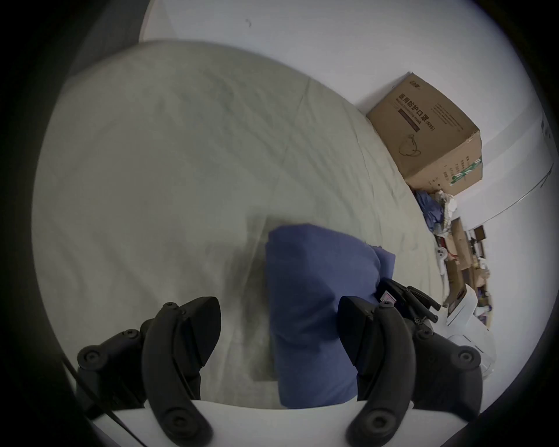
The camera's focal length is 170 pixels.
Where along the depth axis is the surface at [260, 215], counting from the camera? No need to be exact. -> about 7 inches
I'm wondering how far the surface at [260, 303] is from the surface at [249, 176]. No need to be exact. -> about 5 inches
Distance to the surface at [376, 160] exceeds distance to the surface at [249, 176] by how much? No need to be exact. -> about 11 inches
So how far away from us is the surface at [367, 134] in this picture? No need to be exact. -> about 23 inches
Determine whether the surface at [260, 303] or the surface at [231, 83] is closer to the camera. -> the surface at [260, 303]
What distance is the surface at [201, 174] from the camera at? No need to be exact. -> about 6 inches
